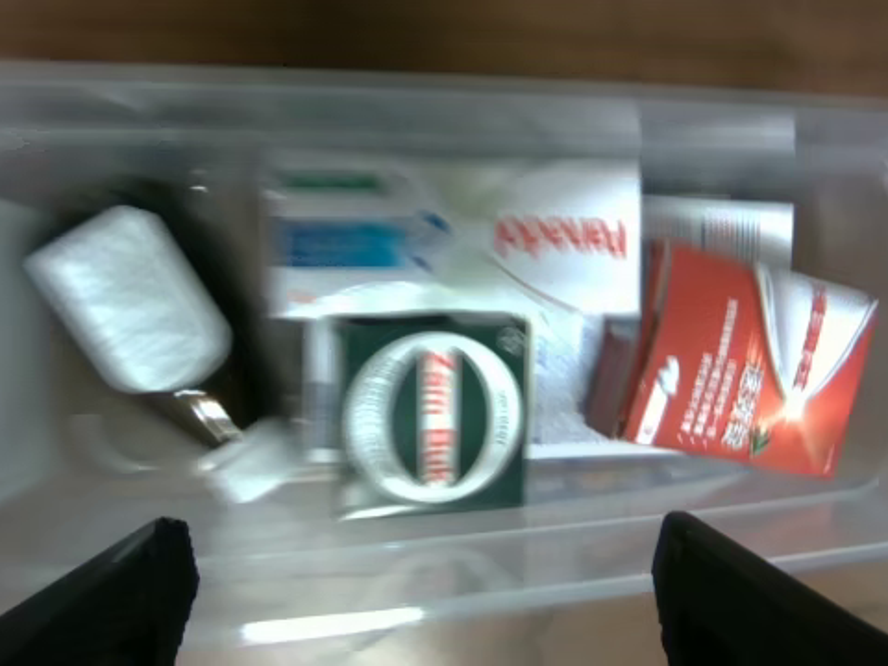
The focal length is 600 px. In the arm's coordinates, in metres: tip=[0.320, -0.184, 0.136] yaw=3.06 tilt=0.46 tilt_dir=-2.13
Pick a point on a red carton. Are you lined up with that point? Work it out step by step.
Red carton: at (757, 332)
Where the gripper would land: (339, 424)
Error right in the image ≈ 0.140 m
Error up in the image ≈ 0.030 m
Image right, in the arm's axes = (cos(yaw), sin(yaw)) = (cos(3.06), sin(3.06)) = (-0.997, 0.082)
Image up, in the arm's axes = (-sin(yaw), cos(yaw)) = (-0.082, -0.997)
Move = error right · image right + error up · image up = 0.140 · (-0.997, 0.082) + 0.030 · (-0.082, -0.997) = (-0.142, -0.018) m
New position = tip + move = (0.320, -0.184) + (-0.142, -0.018) = (0.178, -0.202) m
Distance to move = √((-0.142)² + (-0.018)²) = 0.143 m
Lined up (within 0.02 m)? 0.143 ≥ 0.02, so no
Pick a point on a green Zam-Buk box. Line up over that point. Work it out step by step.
Green Zam-Buk box: at (435, 372)
Where the gripper would land: (339, 424)
Error right in the image ≈ 0.030 m
Error up in the image ≈ 0.016 m
Image right, in the arm's axes = (cos(yaw), sin(yaw)) = (cos(3.06), sin(3.06)) = (-0.997, 0.082)
Image up, in the arm's axes = (-sin(yaw), cos(yaw)) = (-0.082, -0.997)
Move = error right · image right + error up · image up = 0.030 · (-0.997, 0.082) + 0.016 · (-0.082, -0.997) = (-0.031, -0.013) m
New position = tip + move = (0.320, -0.184) + (-0.031, -0.013) = (0.289, -0.197) m
Distance to move = √((-0.031)² + (-0.013)²) = 0.034 m
Lined up already (within 0.02 m)? 0.034 ≥ 0.02, so no
